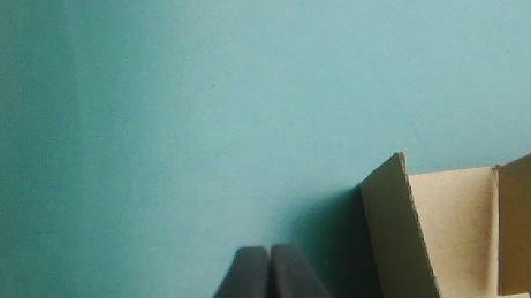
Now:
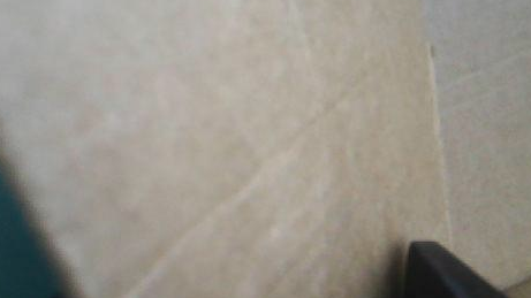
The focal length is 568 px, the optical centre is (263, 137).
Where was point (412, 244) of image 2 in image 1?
on the gripper
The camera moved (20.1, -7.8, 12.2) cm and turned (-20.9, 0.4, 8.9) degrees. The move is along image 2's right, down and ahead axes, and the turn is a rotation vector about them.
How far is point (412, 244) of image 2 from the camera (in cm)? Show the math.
In image 1: it moves with the camera, so can't triangulate
Estimated depth ≈ 11.4 cm
